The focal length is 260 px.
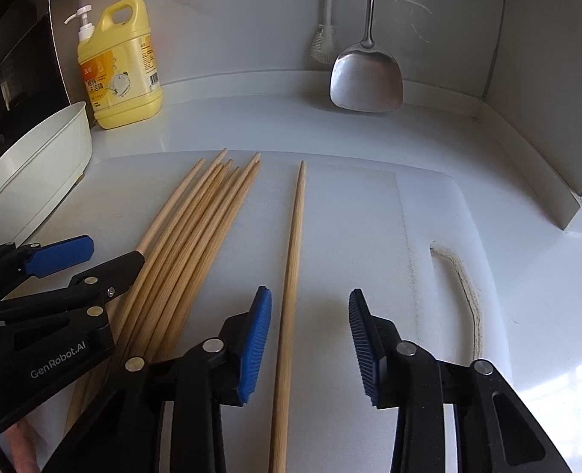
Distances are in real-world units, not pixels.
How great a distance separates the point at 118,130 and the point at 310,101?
1.048 ft

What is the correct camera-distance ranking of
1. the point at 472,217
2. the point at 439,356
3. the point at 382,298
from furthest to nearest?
the point at 472,217, the point at 382,298, the point at 439,356

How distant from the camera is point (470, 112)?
0.334m

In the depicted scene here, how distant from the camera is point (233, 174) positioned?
0.657 ft

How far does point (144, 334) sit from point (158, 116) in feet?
1.226

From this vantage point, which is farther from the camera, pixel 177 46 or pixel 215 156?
pixel 177 46

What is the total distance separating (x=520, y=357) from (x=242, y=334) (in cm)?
16.3

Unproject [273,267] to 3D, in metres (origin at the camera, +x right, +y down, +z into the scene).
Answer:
(-0.010, 0.017, 0.147)

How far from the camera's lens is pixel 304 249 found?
154mm

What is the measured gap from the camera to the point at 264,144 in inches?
10.15

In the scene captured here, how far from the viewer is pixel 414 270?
0.464ft

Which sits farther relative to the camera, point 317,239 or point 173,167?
point 173,167

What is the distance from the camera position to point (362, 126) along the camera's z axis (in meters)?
0.285

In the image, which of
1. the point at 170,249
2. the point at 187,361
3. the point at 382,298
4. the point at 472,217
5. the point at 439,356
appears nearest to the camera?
the point at 187,361

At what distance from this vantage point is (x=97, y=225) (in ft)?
0.587

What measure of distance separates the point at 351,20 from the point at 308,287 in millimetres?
374

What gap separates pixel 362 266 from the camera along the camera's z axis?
14.5cm

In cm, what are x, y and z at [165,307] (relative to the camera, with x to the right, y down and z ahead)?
(-6.7, 3.7, 12.6)

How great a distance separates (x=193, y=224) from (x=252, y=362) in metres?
0.114

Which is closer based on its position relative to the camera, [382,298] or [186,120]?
[382,298]

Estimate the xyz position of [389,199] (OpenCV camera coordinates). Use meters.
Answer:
(0.071, -0.027, 0.182)

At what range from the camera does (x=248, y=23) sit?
0.988 feet

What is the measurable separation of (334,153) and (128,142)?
0.928 feet
